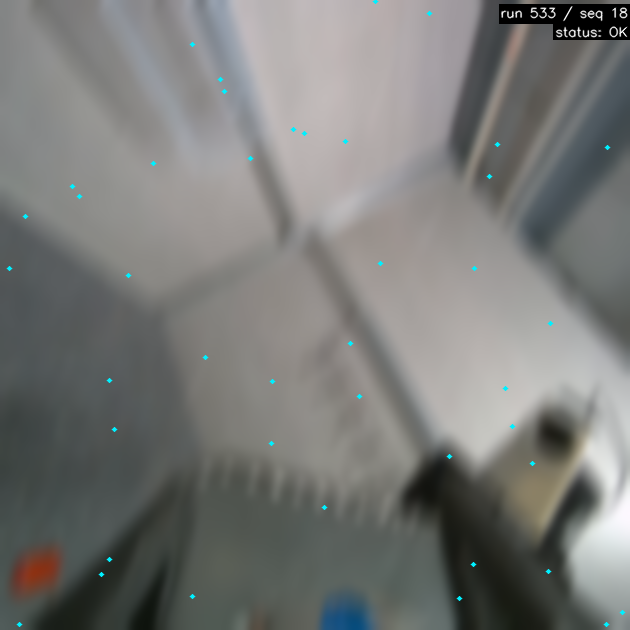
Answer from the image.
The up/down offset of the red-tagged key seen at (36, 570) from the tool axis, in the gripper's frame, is 27.7 centimetres down.
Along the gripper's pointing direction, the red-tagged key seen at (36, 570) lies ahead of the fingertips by 13.2 centimetres.
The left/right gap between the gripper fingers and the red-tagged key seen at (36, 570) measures 26.4 centimetres to the left.
